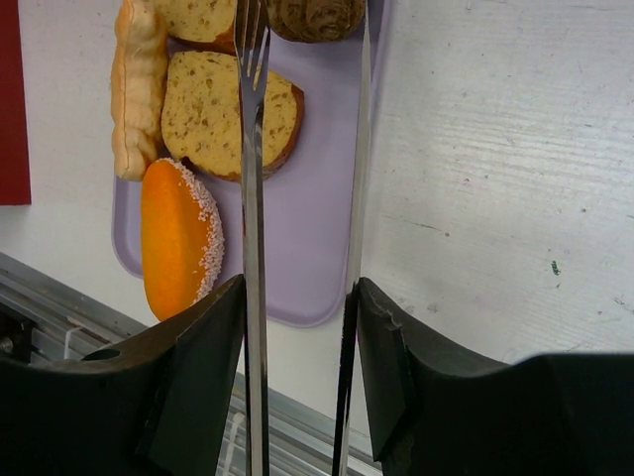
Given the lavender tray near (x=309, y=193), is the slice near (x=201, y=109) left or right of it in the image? Left
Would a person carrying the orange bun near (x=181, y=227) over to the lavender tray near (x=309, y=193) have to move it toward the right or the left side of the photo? Right
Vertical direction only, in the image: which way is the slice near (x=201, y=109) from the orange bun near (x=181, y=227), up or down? Up
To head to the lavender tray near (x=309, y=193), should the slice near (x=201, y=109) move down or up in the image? Down
